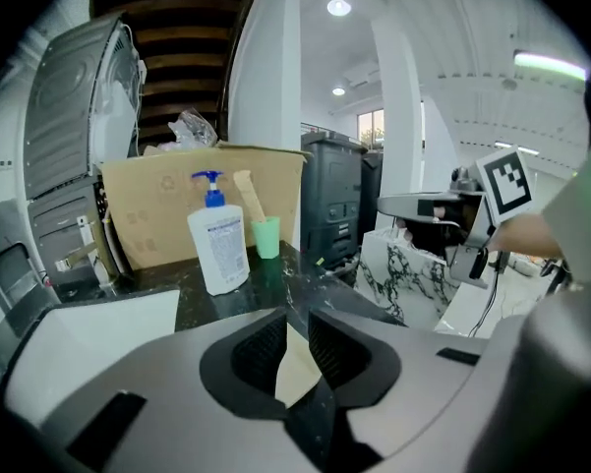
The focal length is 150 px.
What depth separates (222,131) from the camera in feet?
5.46

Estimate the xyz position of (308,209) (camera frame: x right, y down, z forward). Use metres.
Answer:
(0.083, -0.172, 0.944)

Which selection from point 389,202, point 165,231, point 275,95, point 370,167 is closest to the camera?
point 389,202

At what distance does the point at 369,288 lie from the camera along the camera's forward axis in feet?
2.35

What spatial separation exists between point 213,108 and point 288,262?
2.07 metres

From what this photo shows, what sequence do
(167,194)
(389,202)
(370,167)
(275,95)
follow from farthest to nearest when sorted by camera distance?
(370,167) → (275,95) → (167,194) → (389,202)

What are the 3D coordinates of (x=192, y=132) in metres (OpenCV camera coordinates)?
(-0.316, -0.318, 0.341)

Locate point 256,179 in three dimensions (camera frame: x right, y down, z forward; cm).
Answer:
(-9.8, -14.3, 35.0)

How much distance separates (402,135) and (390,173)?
29.5 cm

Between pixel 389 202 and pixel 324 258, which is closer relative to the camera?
pixel 389 202

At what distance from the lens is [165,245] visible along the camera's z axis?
0.30 metres

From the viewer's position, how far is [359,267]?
76.2cm

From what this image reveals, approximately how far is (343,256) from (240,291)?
1.04 meters

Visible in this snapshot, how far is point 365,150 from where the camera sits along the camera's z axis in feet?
3.08

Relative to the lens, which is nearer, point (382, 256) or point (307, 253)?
point (382, 256)

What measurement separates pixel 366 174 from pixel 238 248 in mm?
1357

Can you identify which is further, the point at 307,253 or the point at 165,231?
the point at 307,253

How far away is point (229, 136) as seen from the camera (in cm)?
168.2

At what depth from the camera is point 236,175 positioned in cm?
27.6

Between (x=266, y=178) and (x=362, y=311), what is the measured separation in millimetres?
358

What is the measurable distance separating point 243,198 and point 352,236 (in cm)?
104.1

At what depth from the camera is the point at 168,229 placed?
0.29m

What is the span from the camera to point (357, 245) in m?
1.24
